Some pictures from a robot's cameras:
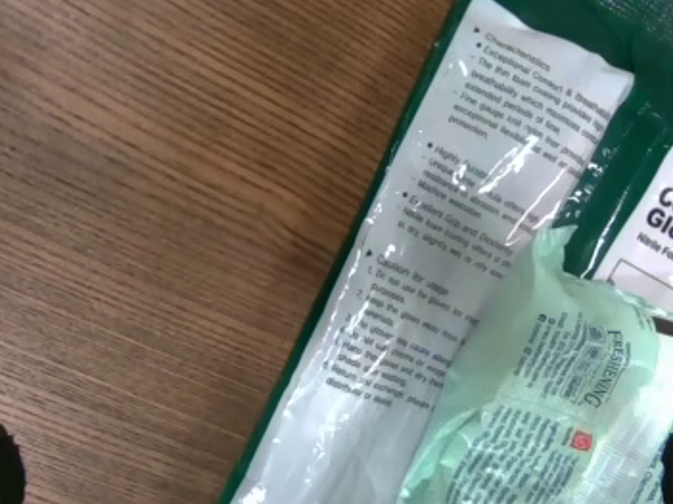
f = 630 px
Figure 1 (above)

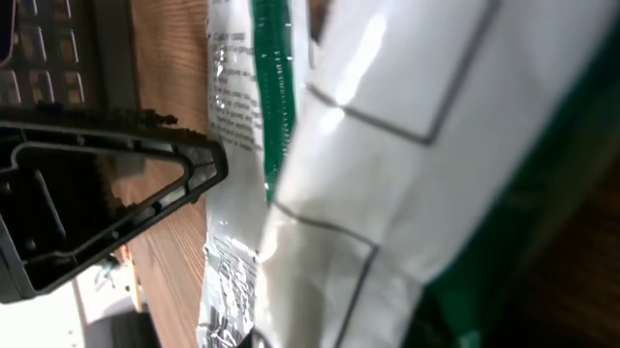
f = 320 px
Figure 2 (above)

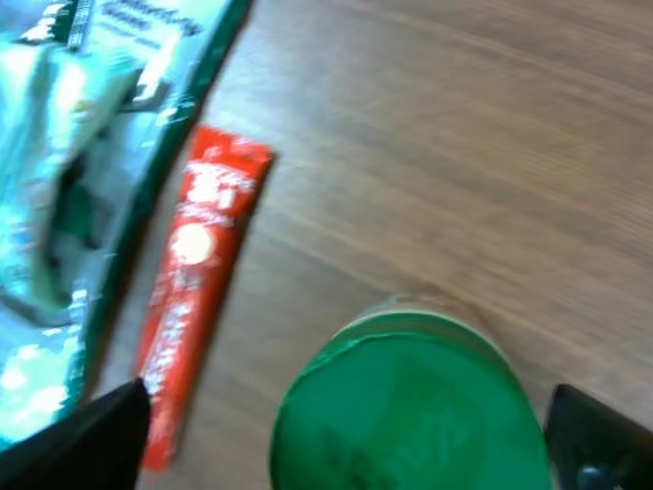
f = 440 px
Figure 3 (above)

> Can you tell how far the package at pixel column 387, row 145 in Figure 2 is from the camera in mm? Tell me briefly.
Close to 65 millimeters.
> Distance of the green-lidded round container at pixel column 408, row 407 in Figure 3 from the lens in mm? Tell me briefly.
The green-lidded round container at pixel column 408, row 407 in Figure 3 sits about 98 millimeters away.
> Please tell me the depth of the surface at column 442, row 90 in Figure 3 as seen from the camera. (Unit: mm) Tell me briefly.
Its depth is about 179 millimeters.
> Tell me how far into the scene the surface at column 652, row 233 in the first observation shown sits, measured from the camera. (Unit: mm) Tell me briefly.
Its depth is about 182 millimeters.
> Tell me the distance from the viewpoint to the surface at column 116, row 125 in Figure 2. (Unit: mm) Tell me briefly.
Roughly 114 millimeters.
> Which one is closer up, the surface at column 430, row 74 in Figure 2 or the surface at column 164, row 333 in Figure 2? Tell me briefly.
That's the surface at column 430, row 74 in Figure 2.
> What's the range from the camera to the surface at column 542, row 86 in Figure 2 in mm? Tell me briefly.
Estimated at 44 millimeters.
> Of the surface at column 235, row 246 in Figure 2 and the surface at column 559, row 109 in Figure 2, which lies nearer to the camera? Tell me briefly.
The surface at column 559, row 109 in Figure 2 is closest.
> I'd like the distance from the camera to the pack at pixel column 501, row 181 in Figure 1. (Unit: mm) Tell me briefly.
Somewhere near 179 millimeters.
